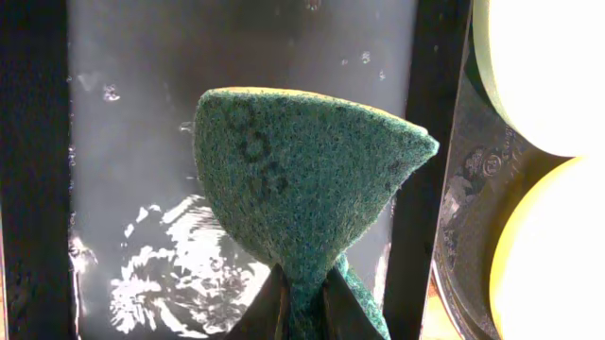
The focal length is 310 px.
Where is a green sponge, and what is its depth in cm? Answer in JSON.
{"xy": [302, 179], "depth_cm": 8.0}
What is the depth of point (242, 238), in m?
0.094
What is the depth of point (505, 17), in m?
0.160
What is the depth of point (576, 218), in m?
0.220
